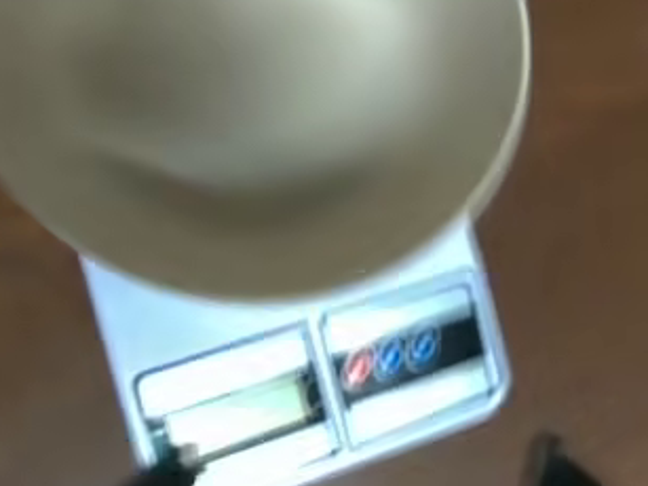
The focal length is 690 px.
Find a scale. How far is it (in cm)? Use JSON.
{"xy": [292, 391], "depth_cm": 26.9}
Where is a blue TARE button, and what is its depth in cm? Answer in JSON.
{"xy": [423, 345], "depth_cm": 28.5}
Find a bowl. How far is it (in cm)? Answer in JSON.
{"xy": [231, 34], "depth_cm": 25.7}
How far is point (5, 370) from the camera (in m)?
0.26
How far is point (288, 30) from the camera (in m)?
0.26
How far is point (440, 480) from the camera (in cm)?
30.0
